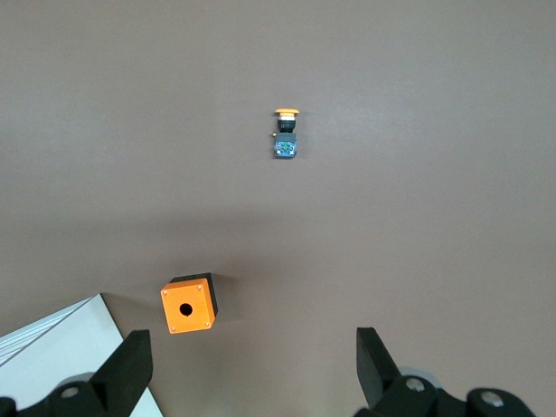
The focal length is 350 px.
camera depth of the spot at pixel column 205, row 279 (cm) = 60
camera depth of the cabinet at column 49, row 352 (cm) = 47
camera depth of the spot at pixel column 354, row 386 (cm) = 65
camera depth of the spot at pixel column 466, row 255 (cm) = 61
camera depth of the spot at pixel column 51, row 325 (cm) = 53
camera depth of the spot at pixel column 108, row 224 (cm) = 62
